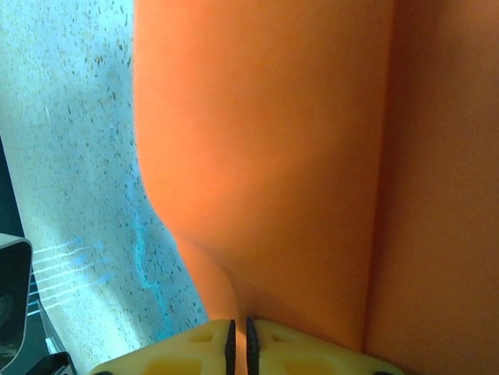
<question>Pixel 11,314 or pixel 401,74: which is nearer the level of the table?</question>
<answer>Pixel 401,74</answer>
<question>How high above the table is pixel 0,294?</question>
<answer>5.6 centimetres</answer>
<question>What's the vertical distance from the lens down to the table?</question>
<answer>5.7 centimetres</answer>
